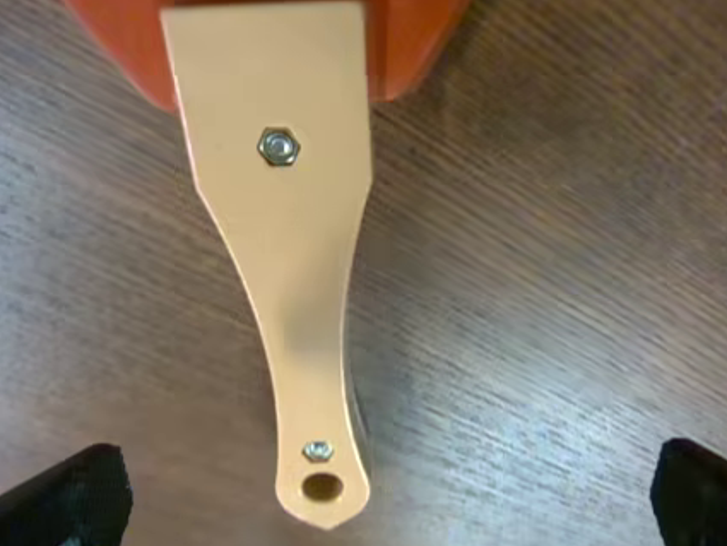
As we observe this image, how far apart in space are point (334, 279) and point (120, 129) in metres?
0.055

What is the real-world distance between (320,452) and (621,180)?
0.095 m

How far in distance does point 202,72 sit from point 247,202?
24 millimetres

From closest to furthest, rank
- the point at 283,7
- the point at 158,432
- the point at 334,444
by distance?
the point at 283,7, the point at 334,444, the point at 158,432

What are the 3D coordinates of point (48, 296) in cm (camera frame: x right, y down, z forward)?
(-7.6, 0.6, 13.8)

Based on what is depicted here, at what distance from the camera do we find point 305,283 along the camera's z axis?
0.377 ft

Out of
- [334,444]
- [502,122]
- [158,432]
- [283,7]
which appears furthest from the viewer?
[158,432]

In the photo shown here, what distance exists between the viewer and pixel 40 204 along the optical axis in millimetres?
127

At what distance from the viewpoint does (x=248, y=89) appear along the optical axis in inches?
3.83

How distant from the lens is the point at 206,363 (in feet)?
0.476

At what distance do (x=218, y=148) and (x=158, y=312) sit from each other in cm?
5.4

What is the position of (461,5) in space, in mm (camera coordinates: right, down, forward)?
(17, -47, 97)

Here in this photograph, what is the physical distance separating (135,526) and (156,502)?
13 mm

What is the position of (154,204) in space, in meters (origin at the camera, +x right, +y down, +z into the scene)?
(-0.046, -0.015, 0.126)

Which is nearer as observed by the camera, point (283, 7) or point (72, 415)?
point (283, 7)

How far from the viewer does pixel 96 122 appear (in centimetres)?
11.8

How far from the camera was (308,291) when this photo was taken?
116 mm

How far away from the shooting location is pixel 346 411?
13.1 centimetres

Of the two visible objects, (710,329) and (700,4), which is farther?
(710,329)

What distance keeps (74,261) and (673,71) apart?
0.452 ft

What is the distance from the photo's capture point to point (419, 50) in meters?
0.097

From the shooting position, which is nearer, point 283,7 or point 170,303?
point 283,7

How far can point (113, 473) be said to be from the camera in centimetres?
9.4
